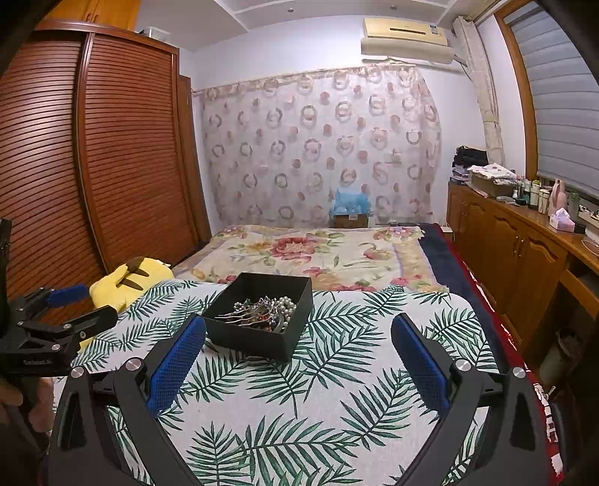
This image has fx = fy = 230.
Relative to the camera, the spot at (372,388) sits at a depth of 22.6 cm.
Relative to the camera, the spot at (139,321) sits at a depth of 37.2 cm.
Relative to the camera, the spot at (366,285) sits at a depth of 89.1 cm.
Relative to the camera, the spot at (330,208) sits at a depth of 220.8 cm.
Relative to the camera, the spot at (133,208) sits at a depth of 91.0 cm.
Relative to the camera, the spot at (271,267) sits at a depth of 112.8 cm.
